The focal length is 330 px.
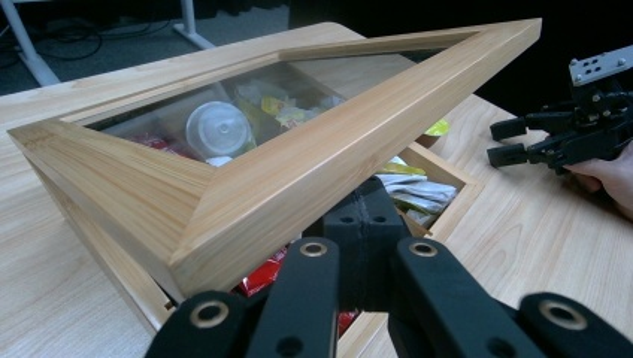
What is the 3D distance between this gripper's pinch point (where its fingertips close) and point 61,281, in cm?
22.2

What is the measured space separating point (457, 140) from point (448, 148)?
0.025 metres

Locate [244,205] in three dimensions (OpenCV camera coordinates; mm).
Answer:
(-15, 5, 69)

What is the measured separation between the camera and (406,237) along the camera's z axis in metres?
0.077

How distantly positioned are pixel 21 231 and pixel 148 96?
5.40 inches

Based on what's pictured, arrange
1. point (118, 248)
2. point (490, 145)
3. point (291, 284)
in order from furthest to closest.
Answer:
point (490, 145) → point (118, 248) → point (291, 284)

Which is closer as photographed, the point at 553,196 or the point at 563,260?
the point at 563,260

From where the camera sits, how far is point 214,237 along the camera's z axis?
0.062 m

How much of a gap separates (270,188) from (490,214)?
0.332 m

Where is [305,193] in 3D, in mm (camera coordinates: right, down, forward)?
(-3, 3, 77)

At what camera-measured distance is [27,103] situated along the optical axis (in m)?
0.334

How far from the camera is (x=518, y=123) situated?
1.364ft

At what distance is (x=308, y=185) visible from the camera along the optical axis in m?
0.077

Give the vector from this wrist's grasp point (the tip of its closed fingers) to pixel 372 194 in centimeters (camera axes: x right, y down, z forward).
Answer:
(0.7, -0.3, -1.8)

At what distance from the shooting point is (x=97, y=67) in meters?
1.533

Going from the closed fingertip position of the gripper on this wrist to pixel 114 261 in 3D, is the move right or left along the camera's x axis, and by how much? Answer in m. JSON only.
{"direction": "left", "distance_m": 0.112}

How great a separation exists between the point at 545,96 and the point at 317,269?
3.107ft

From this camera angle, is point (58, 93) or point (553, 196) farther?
point (553, 196)

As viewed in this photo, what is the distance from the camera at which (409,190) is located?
232mm

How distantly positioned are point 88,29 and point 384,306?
2.273 metres

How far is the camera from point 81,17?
1797 mm

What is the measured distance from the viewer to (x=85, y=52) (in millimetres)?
1602

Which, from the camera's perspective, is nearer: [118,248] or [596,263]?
[118,248]

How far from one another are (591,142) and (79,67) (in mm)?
1892

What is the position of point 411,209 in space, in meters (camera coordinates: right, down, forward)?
(0.069, 0.022, 0.236)

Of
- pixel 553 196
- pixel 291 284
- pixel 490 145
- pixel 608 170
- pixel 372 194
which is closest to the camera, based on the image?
pixel 291 284

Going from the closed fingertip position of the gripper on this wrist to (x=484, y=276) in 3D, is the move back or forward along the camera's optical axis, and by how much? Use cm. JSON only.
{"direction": "forward", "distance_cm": 17.0}
